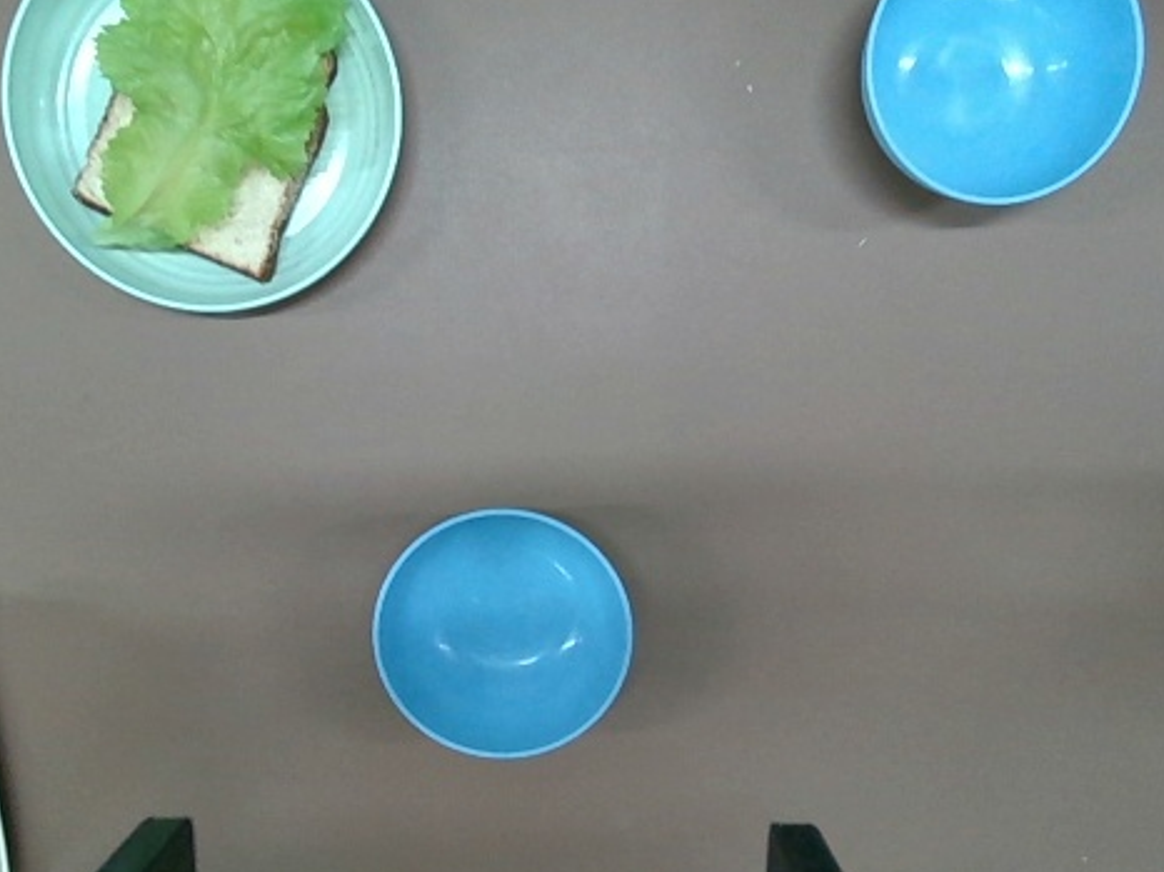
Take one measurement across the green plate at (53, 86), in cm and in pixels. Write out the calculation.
True size ≈ 20.1 cm
Edges: (3, 104), (400, 104)
Size in the image = 400 - 3 = 397 px
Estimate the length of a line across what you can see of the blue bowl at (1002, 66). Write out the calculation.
True size ≈ 12.9 cm
Edges: (865, 56), (1142, 56)
Size in the image = 1142 - 865 = 277 px
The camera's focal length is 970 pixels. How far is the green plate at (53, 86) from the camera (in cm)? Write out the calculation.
Depth = focal length × true size / size in the image = 970 × 20.1 / 397 = 49.1 cm
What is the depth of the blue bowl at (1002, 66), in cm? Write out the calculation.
Depth = focal length × true size / size in the image = 970 × 12.9 / 277 = 45.2 cm
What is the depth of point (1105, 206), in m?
0.519
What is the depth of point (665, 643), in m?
0.558
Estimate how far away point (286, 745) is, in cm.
56.6
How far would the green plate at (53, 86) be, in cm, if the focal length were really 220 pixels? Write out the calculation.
Depth = focal length × true size / size in the image = 220 × 20.1 / 397 = 11.1 cm
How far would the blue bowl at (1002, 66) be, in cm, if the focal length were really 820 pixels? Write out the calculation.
Depth = focal length × true size / size in the image = 820 × 12.9 / 277 = 38.2 cm
